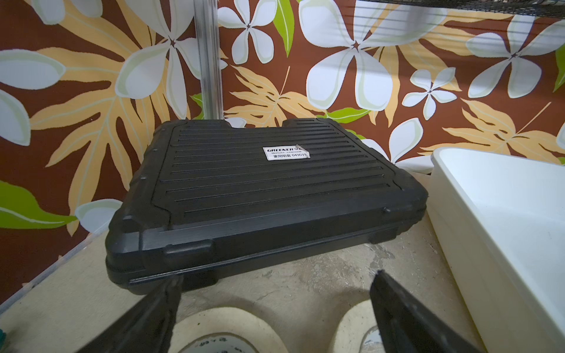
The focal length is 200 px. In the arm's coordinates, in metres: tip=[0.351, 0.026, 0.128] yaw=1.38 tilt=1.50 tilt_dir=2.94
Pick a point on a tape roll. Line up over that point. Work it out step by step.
Tape roll: at (228, 330)
Where the gripper would land: (273, 332)
Error right in the image ~ -0.032 m
Error up in the image ~ 0.016 m
Image right, in the arm's axes = (cos(yaw), sin(yaw)) = (cos(1.38), sin(1.38)) = (0.190, 0.982)
Image up, in the arm's axes = (-sin(yaw), cos(yaw)) = (-0.982, 0.190)
Move = error right * image right + error up * image up = -0.032 * (0.190, 0.982) + 0.016 * (-0.982, 0.190) = (-0.022, -0.028) m
Target = tip + move = (0.351, 0.026) + (-0.022, -0.028) = (0.329, -0.002) m
Length of the move = sqrt((-0.022)**2 + (-0.028)**2) = 0.036 m
Lined up already (within 0.02 m)? 0.036 >= 0.02, so no
